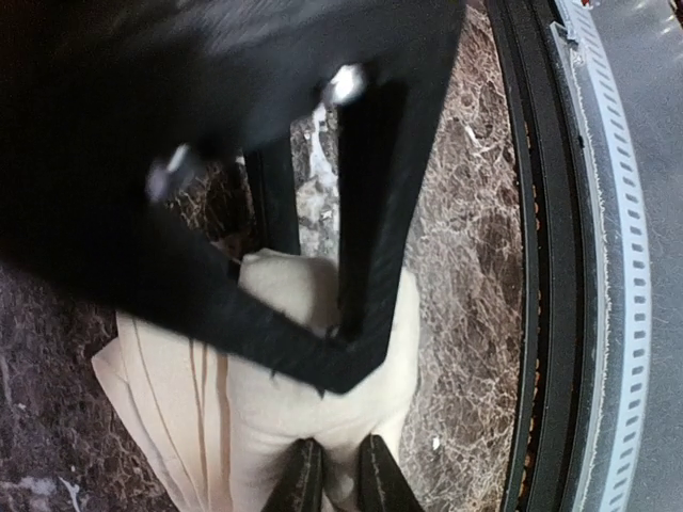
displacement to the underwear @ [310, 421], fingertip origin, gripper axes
left by 8 millimeters, up by 16 millimeters, back by 2 millimeters
